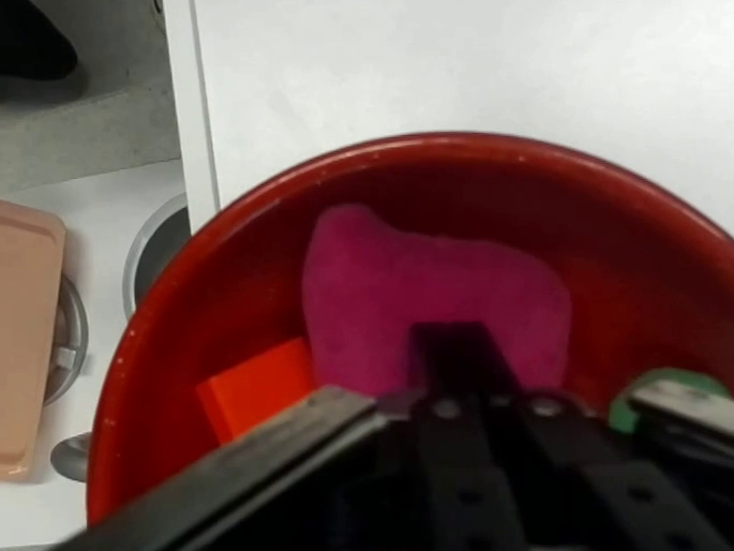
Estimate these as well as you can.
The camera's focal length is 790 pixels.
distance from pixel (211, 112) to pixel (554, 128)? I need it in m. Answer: 0.100 m
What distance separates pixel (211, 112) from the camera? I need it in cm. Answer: 23.7 cm
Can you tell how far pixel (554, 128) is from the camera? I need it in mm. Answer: 221 mm
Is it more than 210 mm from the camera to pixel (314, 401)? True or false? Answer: False
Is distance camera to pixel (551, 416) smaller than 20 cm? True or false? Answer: True
